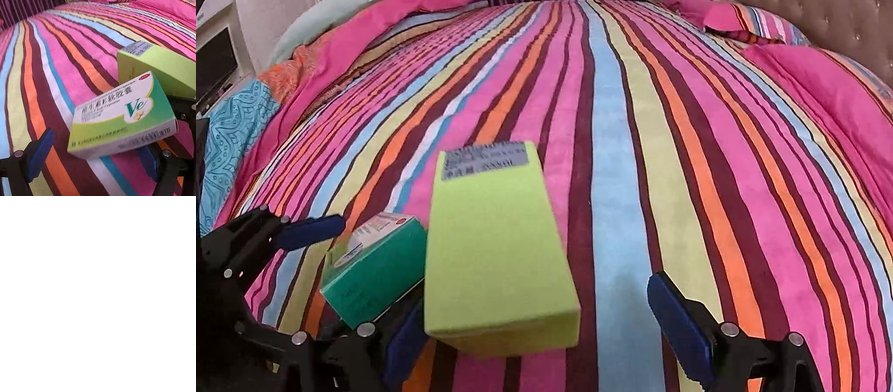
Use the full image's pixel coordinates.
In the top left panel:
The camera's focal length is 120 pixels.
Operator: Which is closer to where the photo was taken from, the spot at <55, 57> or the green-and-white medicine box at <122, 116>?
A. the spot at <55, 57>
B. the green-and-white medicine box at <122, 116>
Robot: B
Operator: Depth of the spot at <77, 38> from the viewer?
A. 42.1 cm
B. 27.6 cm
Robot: B
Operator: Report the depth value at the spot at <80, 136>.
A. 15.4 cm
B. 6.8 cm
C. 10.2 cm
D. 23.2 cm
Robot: C
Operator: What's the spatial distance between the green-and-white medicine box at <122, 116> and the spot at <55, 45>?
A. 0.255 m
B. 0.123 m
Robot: A
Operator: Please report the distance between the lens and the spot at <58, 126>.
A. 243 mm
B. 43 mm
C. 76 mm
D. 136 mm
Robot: D
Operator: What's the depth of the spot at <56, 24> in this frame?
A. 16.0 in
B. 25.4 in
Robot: A
